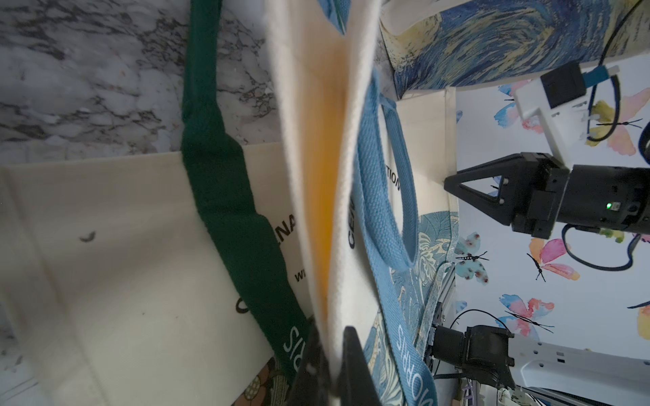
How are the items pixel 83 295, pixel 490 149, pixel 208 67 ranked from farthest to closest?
pixel 490 149 → pixel 208 67 → pixel 83 295

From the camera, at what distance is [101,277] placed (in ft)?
0.33

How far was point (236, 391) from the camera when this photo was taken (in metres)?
0.15

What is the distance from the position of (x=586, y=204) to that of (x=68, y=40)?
1.144 feet

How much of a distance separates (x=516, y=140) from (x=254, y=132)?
27.67 inches

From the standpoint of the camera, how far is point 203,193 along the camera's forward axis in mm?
135

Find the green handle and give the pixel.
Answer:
(225, 197)

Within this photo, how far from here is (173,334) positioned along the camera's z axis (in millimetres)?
123

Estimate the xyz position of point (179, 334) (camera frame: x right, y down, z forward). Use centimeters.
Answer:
(-8.2, 6.6, 12.5)

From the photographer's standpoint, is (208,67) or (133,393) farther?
(208,67)

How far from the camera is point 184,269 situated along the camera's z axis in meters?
0.13

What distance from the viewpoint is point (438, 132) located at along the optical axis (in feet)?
0.87

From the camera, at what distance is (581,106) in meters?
0.19

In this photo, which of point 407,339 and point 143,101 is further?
point 407,339

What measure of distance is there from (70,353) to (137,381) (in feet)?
0.10

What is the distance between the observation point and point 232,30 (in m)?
0.15

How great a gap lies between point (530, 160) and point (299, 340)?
0.26m

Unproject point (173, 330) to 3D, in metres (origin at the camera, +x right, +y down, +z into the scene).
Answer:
(-0.083, 0.063, 0.123)
